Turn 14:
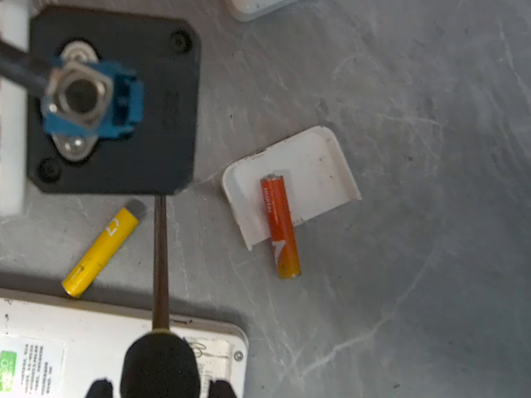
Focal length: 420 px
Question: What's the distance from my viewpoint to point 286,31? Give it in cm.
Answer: 20.9 centimetres

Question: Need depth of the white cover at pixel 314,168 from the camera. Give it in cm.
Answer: 20.9 centimetres

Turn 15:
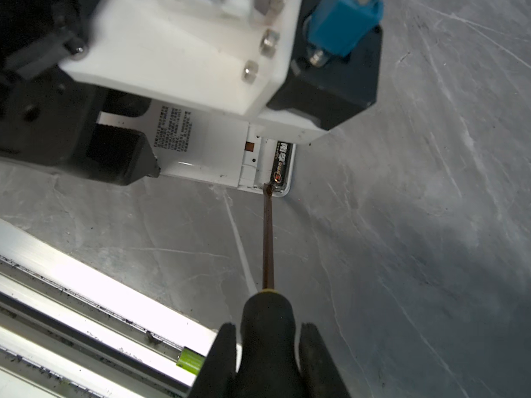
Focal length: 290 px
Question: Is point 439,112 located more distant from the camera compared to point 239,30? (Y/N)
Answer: Y

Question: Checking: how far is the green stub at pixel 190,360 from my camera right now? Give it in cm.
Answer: 20.2 centimetres

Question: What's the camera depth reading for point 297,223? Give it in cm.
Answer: 20.8 centimetres

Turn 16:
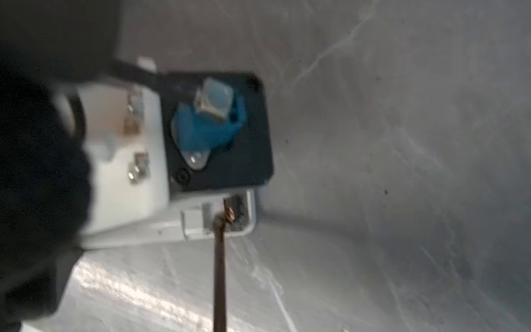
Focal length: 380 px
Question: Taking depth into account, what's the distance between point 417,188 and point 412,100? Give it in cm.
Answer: 4.0 centimetres

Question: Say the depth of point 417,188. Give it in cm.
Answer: 19.8 centimetres

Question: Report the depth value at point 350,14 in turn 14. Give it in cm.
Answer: 21.8 centimetres

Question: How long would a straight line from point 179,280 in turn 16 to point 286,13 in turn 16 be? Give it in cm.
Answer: 14.4 centimetres

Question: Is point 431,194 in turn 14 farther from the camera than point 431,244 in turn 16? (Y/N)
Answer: Y

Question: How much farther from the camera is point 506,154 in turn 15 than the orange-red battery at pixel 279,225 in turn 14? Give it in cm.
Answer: 4.0 centimetres

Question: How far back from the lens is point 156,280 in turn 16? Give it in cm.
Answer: 20.0 centimetres

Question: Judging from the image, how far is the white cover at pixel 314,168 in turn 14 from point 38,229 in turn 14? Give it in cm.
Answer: 13.2 centimetres

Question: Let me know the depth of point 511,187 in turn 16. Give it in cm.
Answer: 19.6 centimetres

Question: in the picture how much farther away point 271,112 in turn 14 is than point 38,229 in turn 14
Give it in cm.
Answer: 2.8 centimetres

